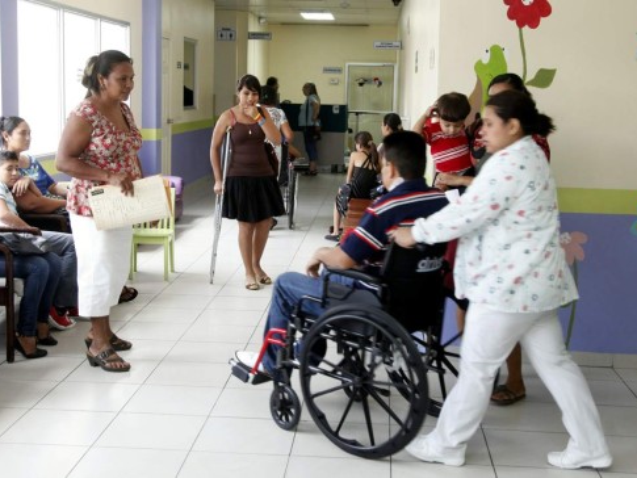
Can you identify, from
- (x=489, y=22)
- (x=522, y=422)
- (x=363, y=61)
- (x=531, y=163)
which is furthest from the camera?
(x=363, y=61)

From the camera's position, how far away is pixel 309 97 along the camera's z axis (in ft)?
50.1

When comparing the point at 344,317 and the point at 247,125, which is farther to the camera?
the point at 247,125

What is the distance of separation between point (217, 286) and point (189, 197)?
217 inches

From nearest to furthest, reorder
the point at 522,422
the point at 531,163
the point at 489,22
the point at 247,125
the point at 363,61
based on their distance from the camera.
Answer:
1. the point at 531,163
2. the point at 522,422
3. the point at 489,22
4. the point at 247,125
5. the point at 363,61

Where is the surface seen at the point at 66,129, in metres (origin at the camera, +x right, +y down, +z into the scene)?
(-1.17, -0.51, 4.26)

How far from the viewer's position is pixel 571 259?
15.6 feet

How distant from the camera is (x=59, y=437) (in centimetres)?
361

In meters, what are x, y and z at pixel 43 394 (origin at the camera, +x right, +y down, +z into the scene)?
(-1.24, 0.70, 4.14)

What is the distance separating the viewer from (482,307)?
10.8ft

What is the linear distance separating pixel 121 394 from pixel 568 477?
1974mm

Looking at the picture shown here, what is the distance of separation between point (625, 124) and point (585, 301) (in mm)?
927

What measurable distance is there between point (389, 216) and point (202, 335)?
2122mm

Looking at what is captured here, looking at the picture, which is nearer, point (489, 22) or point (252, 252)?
point (489, 22)

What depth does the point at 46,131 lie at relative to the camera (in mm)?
8207

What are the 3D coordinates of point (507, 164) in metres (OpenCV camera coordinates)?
(0.66, -0.26, 3.22)

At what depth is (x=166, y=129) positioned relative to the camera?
11637mm

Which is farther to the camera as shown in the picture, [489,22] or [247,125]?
[247,125]

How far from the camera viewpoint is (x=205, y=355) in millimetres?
4832

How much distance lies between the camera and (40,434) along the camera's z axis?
12.0 ft

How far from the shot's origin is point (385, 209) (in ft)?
11.2

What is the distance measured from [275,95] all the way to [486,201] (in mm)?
5839

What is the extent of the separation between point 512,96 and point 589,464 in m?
1.39
